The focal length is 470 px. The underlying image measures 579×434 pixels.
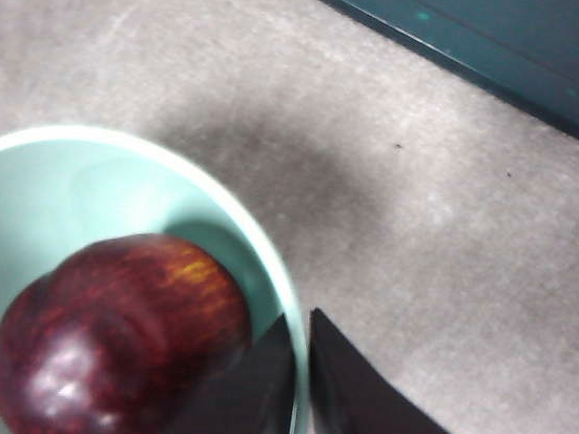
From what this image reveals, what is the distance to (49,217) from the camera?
0.145 meters

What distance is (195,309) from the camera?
0.120 metres

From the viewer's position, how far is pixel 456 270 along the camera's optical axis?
147mm

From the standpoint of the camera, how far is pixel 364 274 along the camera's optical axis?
0.503 ft

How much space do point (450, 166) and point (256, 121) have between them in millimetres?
65

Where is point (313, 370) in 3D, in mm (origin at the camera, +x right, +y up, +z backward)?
(5, -34, -104)

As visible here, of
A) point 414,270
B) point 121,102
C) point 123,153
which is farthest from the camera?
point 121,102

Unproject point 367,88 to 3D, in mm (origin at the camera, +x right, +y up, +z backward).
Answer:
(25, 42, -154)

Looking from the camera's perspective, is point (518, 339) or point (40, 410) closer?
point (40, 410)

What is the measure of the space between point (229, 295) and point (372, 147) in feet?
0.216

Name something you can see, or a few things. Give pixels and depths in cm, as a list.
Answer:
- teal bowl [61, 186]: 13.9 cm
- dark tray [481, 24]: 14.3 cm
- plum [115, 341]: 10.7 cm

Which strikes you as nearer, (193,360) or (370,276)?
(193,360)

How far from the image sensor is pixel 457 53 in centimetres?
14.1

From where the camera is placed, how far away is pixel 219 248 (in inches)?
5.77

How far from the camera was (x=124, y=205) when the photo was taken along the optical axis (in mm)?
147

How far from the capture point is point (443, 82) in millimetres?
148

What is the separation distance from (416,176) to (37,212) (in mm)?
116

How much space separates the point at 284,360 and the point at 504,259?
84mm
